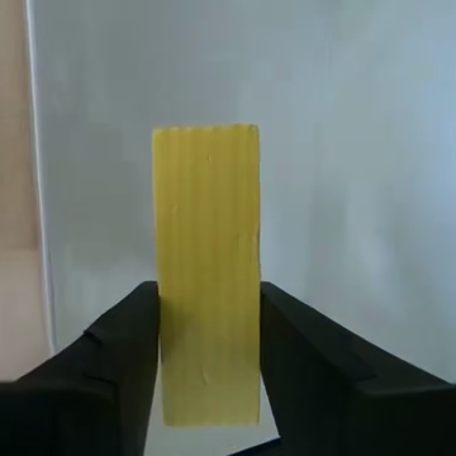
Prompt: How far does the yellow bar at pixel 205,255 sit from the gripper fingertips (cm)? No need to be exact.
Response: I'd put it at 2 cm.

